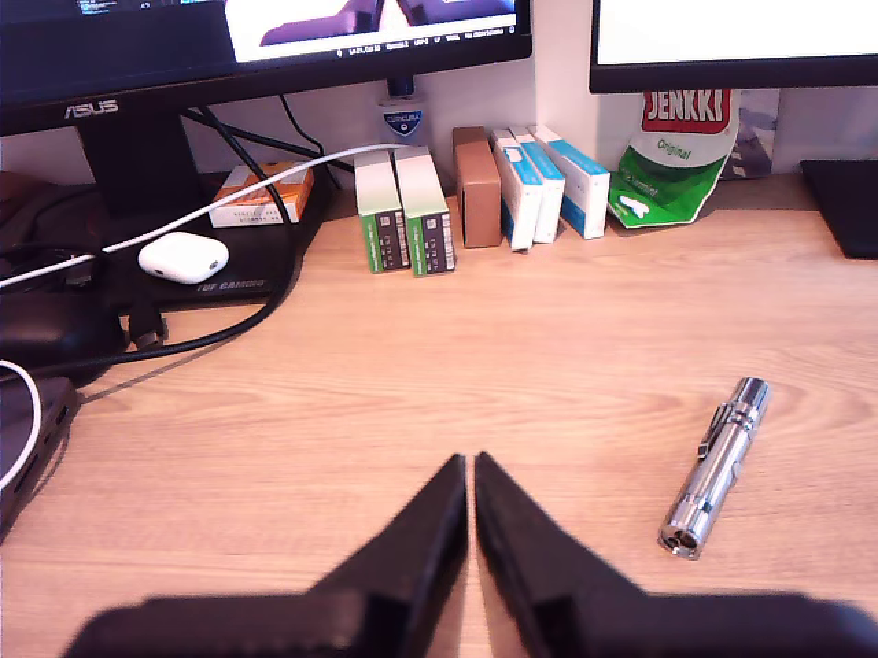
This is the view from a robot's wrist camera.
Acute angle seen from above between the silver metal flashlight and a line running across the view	54 deg
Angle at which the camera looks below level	33 deg
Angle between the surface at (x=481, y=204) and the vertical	0 deg
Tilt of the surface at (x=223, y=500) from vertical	90 deg
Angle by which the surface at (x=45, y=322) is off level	16 deg
